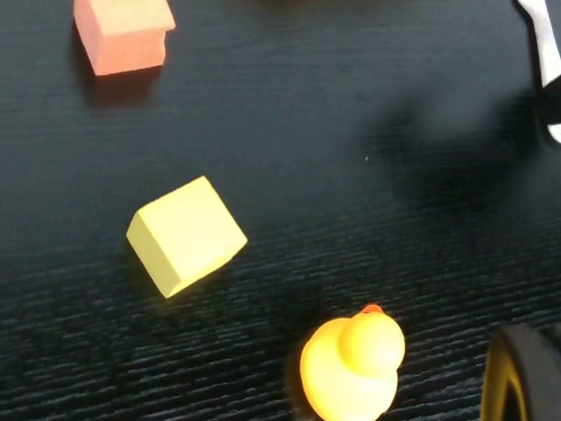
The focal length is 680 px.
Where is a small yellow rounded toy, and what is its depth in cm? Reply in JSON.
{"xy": [352, 357], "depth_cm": 30.5}
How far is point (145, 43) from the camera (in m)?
0.347
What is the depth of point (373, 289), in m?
0.362
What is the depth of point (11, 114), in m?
0.337
